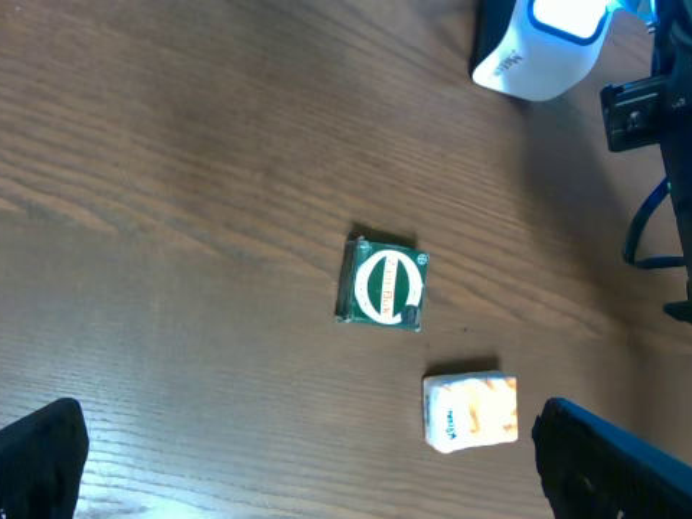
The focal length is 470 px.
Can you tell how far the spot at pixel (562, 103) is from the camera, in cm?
46.6
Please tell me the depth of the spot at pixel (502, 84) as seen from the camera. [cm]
42.6
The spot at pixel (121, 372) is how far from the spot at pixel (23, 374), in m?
0.062
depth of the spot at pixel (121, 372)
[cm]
31.4
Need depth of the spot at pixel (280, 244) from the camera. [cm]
35.9
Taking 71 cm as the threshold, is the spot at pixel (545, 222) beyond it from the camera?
nope
